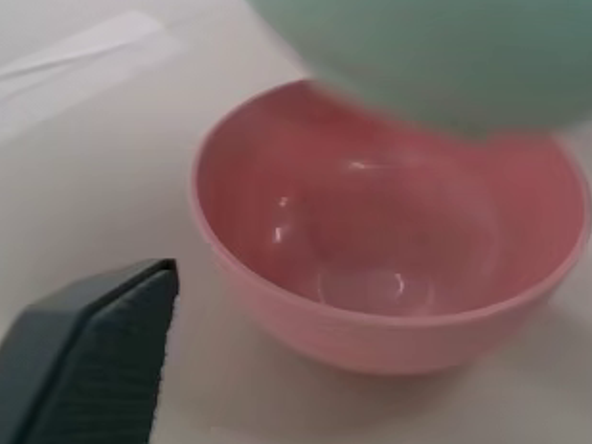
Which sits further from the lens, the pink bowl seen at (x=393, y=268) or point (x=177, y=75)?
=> It's point (x=177, y=75).
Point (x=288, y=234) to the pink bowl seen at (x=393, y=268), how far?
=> Best guess: 0.042 m.
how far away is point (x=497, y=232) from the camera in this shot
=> Depth: 0.279 m.
